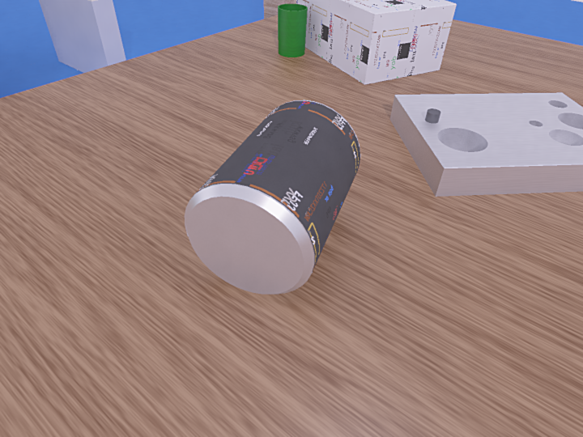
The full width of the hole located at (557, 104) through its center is 1.6 cm.
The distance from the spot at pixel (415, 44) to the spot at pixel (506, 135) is 19.3 cm.
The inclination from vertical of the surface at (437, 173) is 0 deg.
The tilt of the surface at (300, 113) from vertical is 89 deg.
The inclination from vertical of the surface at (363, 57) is 0 deg.
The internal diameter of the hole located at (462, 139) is 3.9 cm.
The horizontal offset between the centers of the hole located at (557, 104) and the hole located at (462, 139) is 13.5 cm.
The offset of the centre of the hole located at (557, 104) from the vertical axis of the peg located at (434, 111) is 13.6 cm.
